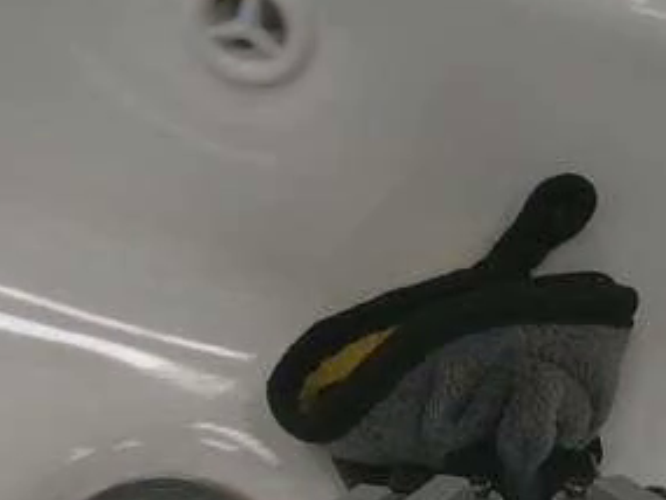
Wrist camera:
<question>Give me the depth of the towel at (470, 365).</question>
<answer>19.3 cm.</answer>
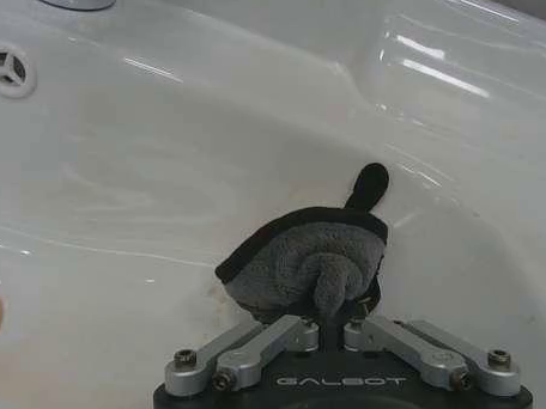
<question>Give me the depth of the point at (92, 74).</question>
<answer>25.0 cm.</answer>
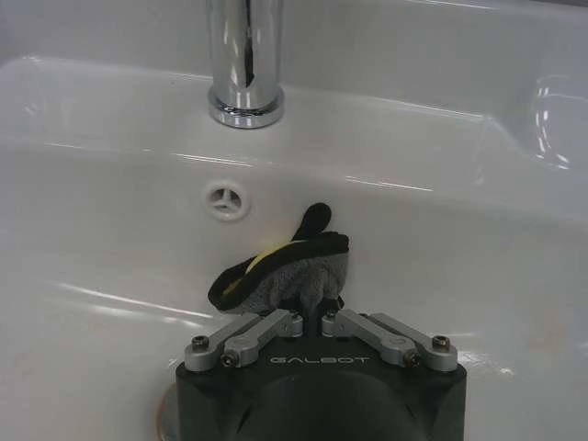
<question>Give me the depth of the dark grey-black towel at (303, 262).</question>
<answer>19.5 cm.</answer>
